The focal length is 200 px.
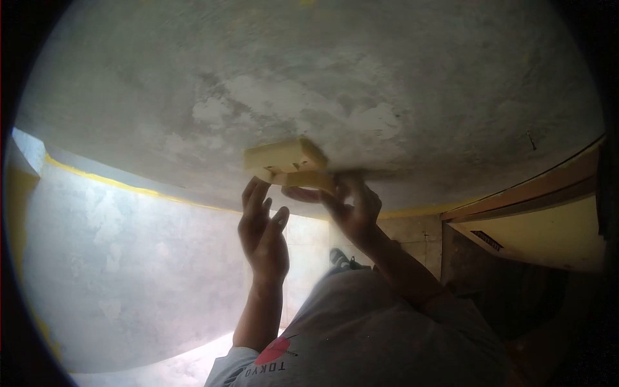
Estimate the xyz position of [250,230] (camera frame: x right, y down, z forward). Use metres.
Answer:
(-0.082, 0.056, 0.265)

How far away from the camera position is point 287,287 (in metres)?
1.587

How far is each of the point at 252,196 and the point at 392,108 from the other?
0.215 m

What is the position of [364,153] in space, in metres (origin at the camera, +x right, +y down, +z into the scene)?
(0.065, -0.044, 0.226)

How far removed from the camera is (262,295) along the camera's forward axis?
27.5cm

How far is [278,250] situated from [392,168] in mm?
201

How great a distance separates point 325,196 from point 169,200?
116.4cm

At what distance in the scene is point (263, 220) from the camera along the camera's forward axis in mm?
285

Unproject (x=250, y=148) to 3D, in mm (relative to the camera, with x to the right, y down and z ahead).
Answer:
(-65, -47, 209)

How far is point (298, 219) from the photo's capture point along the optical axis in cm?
170.8

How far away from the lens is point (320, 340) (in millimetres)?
229

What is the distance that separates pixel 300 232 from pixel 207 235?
788 mm

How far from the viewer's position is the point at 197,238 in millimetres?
1242

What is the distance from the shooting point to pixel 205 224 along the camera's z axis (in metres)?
1.314

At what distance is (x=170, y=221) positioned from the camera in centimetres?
101.7

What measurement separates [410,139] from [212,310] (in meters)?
1.742

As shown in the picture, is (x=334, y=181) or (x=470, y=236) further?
(x=470, y=236)

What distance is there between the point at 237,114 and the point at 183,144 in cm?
10.0

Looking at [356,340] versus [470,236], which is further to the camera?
[470,236]

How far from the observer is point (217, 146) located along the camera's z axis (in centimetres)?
20.4
